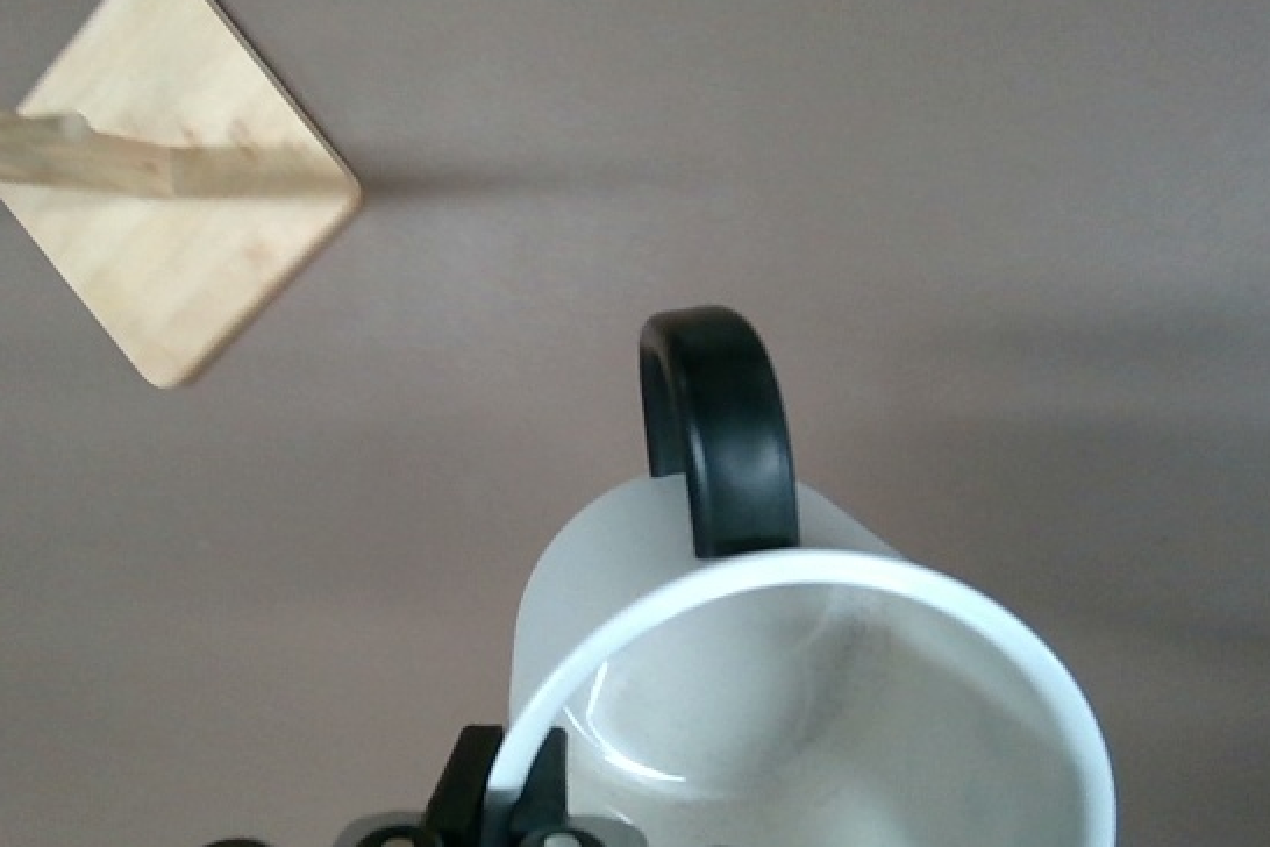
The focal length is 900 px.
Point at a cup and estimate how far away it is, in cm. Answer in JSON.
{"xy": [771, 689], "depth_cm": 20.5}
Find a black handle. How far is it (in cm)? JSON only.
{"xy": [712, 406], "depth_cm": 12.3}
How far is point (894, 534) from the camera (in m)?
0.42
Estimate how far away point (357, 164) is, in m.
0.44
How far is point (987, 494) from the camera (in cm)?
40.8
